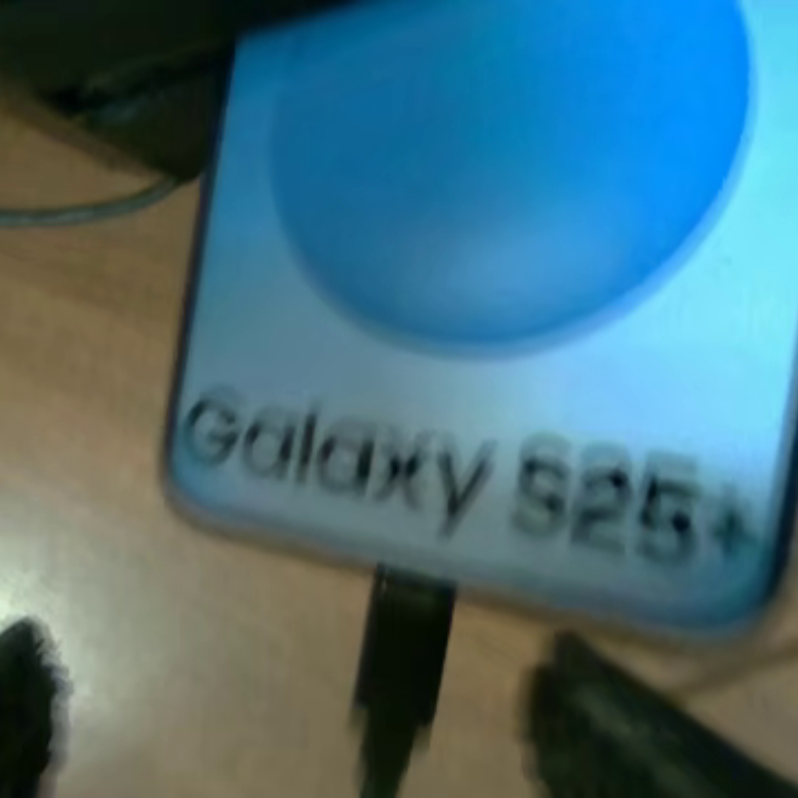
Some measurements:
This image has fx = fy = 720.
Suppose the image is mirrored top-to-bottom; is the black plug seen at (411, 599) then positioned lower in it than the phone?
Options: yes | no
no
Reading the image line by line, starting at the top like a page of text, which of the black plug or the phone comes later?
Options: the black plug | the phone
the black plug
